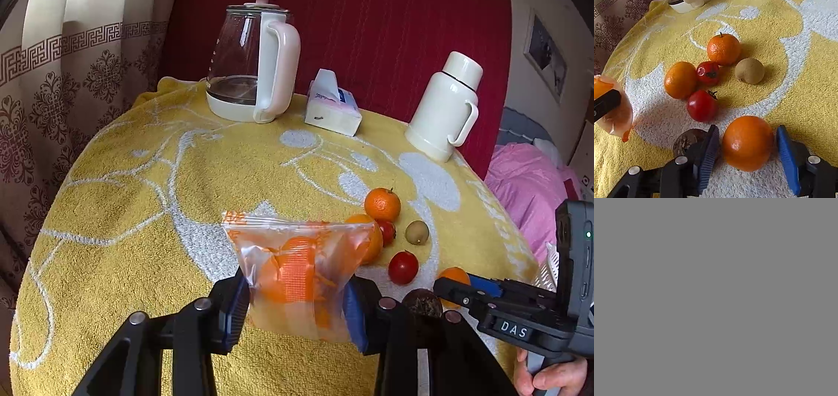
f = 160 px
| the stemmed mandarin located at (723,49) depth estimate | 17.4cm |
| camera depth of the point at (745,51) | 19.5cm |
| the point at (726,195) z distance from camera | 11.6cm |
